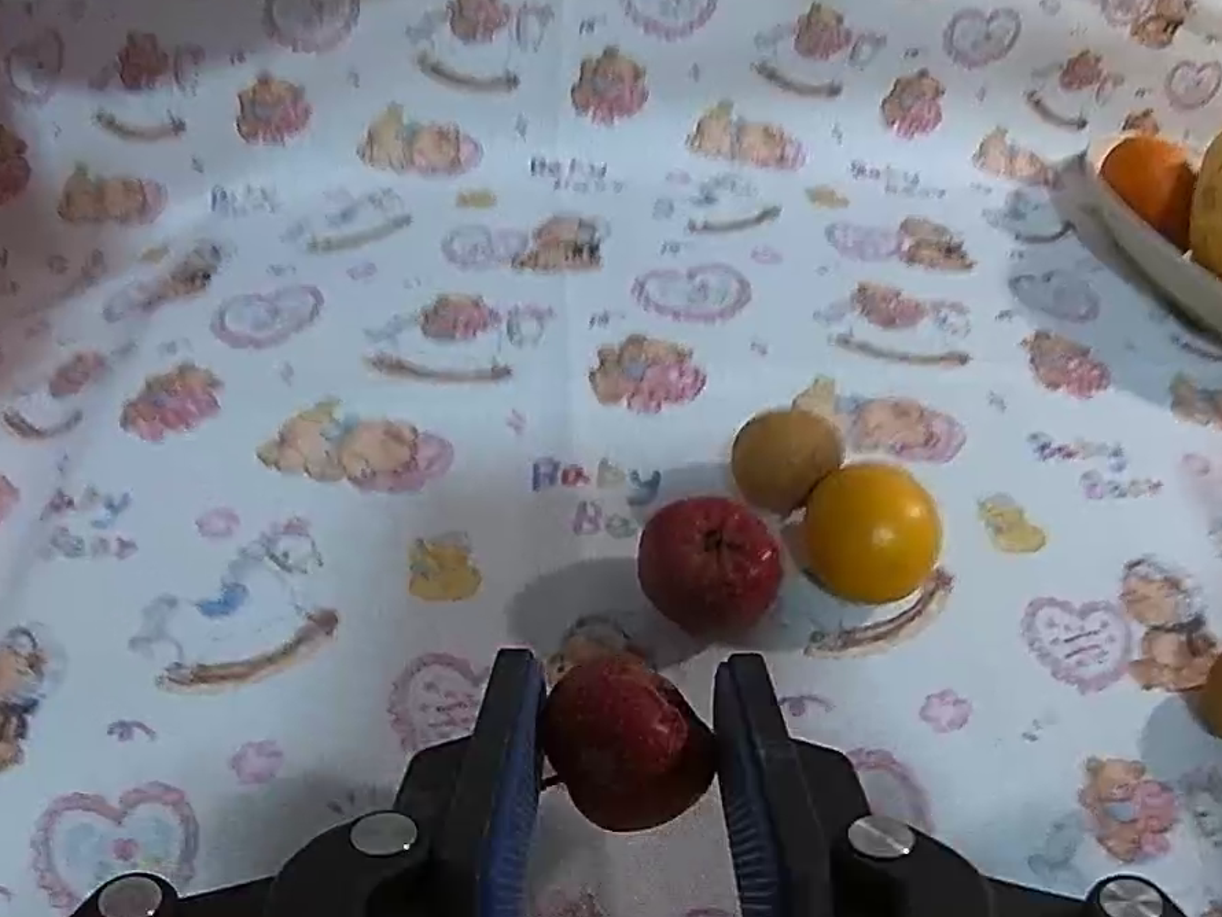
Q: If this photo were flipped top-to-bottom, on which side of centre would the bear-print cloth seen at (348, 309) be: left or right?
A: left
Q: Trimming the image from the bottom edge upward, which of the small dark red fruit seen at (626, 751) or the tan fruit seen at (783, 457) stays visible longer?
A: the tan fruit
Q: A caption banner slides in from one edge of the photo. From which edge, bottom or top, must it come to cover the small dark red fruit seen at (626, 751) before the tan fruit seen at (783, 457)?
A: bottom
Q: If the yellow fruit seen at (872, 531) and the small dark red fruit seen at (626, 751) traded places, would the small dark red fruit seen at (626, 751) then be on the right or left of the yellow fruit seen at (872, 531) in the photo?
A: right
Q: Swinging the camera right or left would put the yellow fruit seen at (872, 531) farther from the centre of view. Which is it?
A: left
